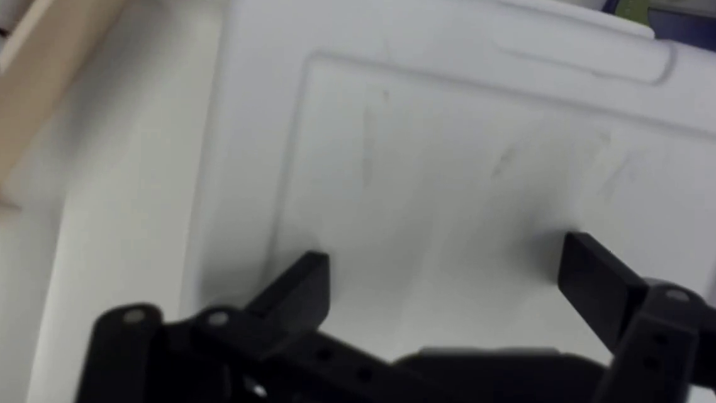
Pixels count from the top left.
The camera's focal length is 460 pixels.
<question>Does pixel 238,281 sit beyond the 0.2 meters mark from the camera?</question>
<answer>nope</answer>
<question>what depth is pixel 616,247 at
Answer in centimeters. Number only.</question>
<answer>15.6</answer>
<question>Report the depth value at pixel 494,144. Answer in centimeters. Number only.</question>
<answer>14.1</answer>
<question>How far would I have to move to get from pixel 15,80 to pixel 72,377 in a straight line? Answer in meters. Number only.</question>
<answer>0.166</answer>
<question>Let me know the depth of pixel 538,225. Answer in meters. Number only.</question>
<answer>0.151</answer>
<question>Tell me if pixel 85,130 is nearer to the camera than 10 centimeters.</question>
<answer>nope</answer>
